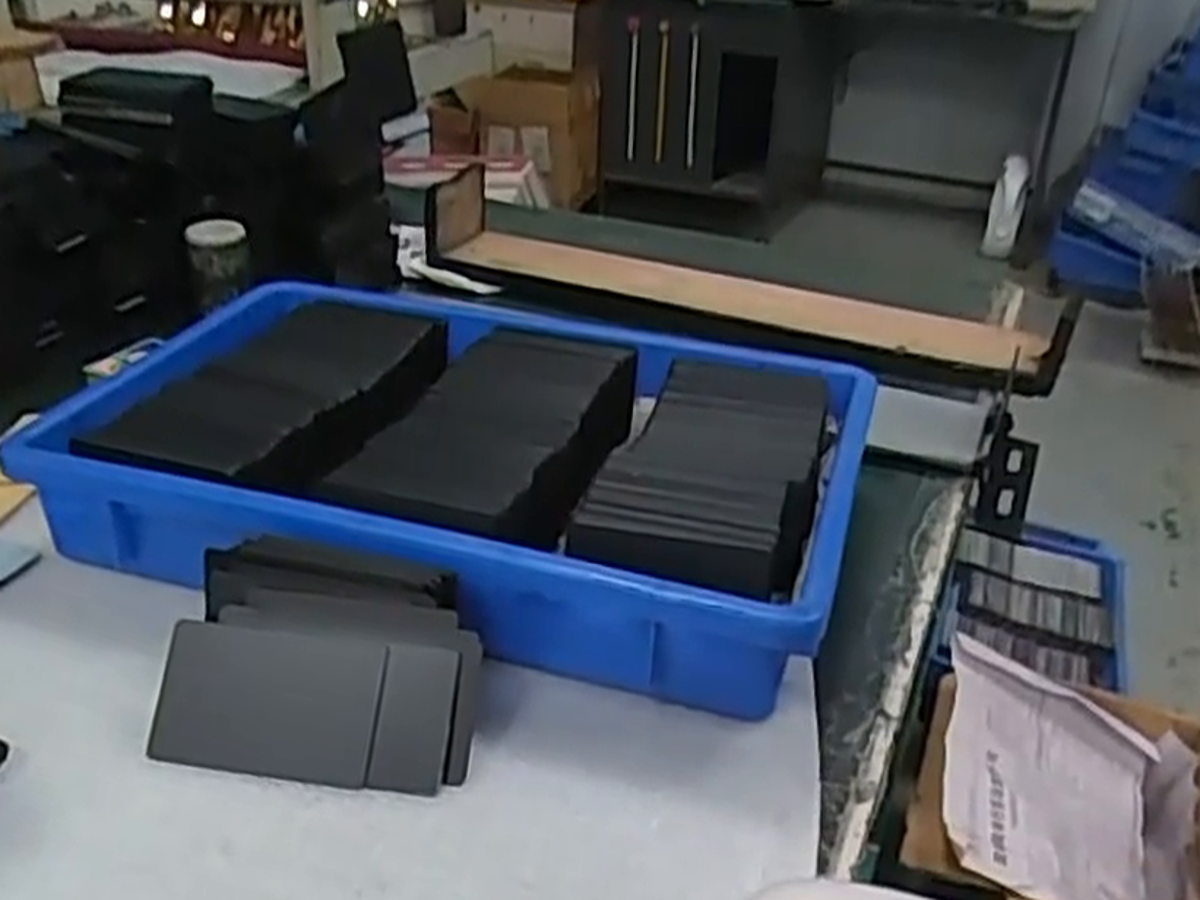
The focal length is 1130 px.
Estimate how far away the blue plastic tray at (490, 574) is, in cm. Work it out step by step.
Edge pixels: (0, 447), (832, 613)
Physical span ~ 42.4 cm
Apparent span = sqrt((832 - 0)**2 + (613 - 447)**2) = 848 px
Distance from the camera = focal length * physical span / apparent span = 1130 * 42.4 / 848 = 56.5 cm
